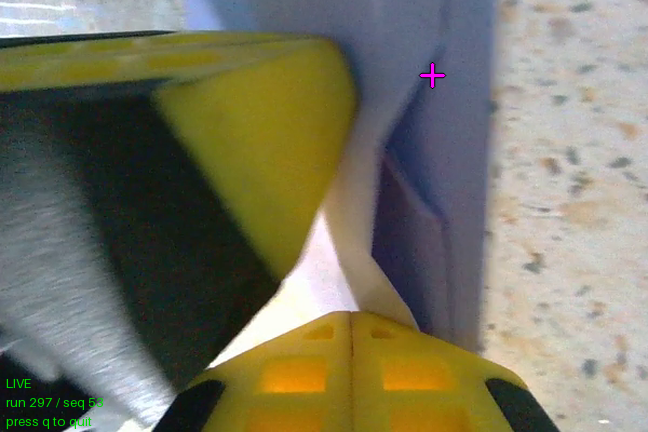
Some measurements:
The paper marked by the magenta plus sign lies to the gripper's right.
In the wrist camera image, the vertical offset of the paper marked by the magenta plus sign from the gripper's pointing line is six centimetres up.
